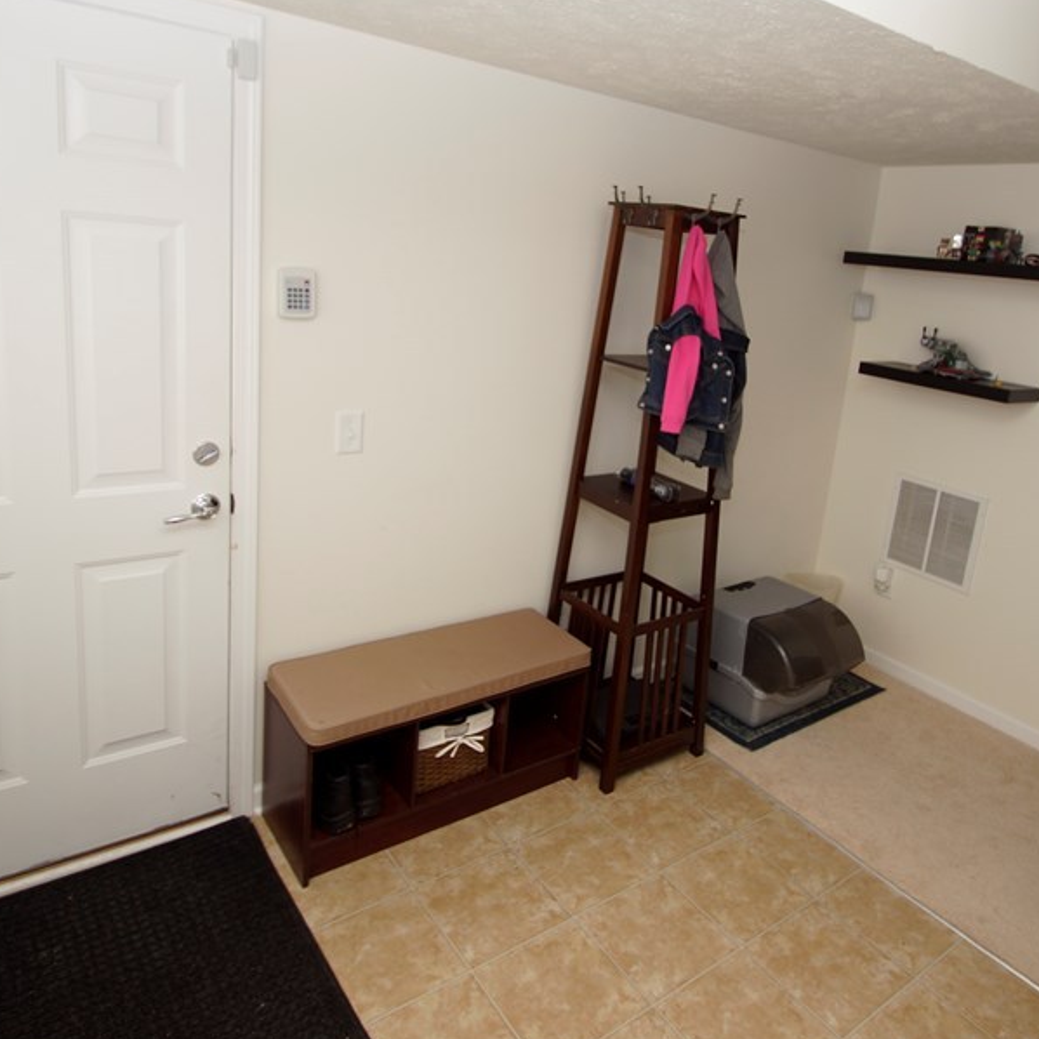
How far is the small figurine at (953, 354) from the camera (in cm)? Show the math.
Endpoints: (920, 333), (995, 378)
True size ≈ 33.9 cm
Apparent size = √((995 - 920)² + (378 - 333)²) = 87 px
Focal length ≈ 790 px
Distance from the camera = focal length × true size / apparent size = 790 × 33.9 / 87 = 307.8 cm
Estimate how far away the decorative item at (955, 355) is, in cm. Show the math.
Endpoints: (923, 351), (992, 373)
True size ≈ 28.4 cm
Apparent size = √((992 - 923)² + (373 - 351)²) = 72 px
Distance from the camera = focal length × true size / apparent size = 790 × 28.4 / 72 = 311.6 cm
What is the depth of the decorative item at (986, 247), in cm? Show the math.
Endpoints: (959, 242), (1022, 246)
True size ≈ 23.8 cm
Apparent size = √((1022 - 959)² + (246 - 242)²) = 63 px
Distance from the camera = focal length × true size / apparent size = 790 × 23.8 / 63 = 298.4 cm
